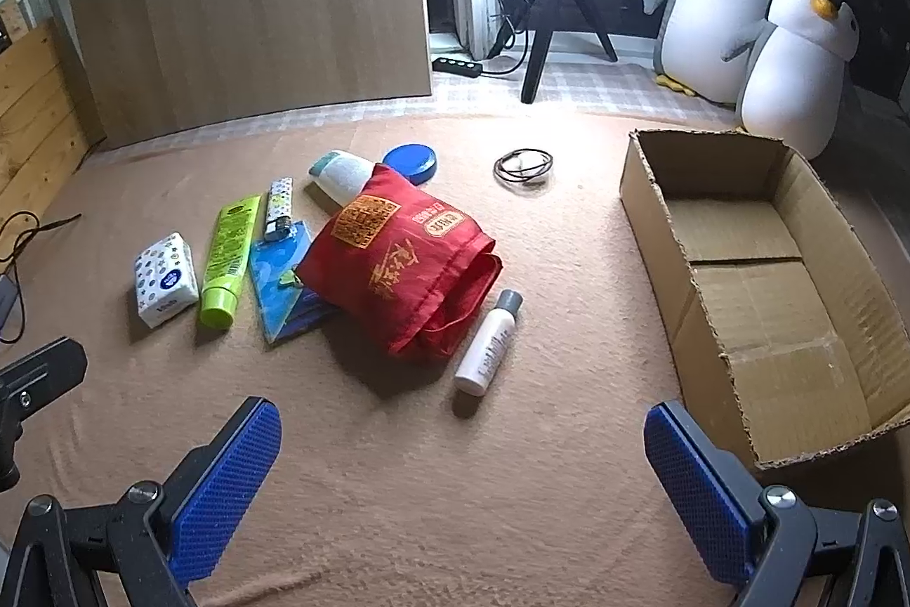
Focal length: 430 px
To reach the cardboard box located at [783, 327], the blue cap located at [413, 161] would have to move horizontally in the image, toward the right.
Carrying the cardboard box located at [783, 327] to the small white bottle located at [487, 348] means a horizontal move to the left in the frame.
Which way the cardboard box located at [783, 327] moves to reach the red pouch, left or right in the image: left.
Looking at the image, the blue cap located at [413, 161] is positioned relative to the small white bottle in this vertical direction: up.
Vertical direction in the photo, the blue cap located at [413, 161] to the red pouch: down.
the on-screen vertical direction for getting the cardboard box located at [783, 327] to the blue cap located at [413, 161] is up
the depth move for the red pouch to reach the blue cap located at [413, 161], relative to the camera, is farther
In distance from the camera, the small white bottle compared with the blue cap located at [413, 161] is closer.
